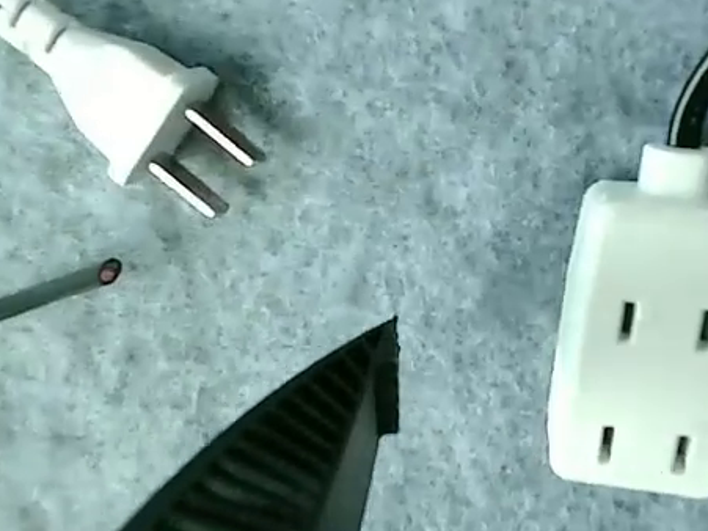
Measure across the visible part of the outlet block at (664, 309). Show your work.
Actual size ~ 5.5 cm
Edges: (637, 489), (689, 148)
Size in the image = sqrt((689 - 637)**2 + (489 - 148)**2) = 345 px
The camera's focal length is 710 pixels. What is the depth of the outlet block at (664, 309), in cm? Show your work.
Distance from the camera = focal length * actual size / size in the image = 710 * 5.5 / 345 = 11.3 cm
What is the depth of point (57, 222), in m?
0.14
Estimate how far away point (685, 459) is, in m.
0.11
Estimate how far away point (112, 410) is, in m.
0.15
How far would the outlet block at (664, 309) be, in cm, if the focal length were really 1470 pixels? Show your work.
Distance from the camera = focal length * actual size / size in the image = 1470 * 5.5 / 345 = 23.4 cm
